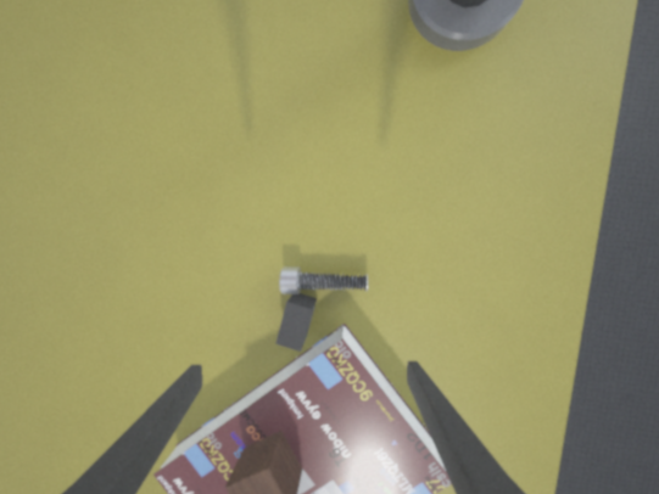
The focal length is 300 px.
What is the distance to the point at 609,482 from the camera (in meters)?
1.065

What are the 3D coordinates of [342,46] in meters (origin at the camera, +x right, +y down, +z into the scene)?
(0.012, -0.180, 0.260)

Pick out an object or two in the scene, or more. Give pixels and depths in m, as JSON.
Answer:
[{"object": "bolt", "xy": [302, 281], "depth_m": 0.269}, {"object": "cube", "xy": [266, 480], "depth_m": 0.233}, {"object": "book", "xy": [323, 434], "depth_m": 0.267}, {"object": "block", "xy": [296, 321], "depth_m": 0.260}]

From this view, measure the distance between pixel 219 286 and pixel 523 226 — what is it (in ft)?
0.935

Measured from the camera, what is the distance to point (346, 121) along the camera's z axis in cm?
26.7

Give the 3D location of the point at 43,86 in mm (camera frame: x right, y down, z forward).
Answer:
(-286, -161, 289)

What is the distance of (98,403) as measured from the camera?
12.82 inches

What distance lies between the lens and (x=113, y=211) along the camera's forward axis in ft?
0.978

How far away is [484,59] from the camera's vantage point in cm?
25.1

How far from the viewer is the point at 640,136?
922 millimetres

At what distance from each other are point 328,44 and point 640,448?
153.6cm

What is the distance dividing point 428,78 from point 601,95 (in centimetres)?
14.2

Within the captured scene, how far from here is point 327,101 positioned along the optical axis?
267mm

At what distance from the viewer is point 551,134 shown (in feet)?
0.833

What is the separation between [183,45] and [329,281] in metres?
0.260

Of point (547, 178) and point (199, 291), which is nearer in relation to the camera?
point (547, 178)
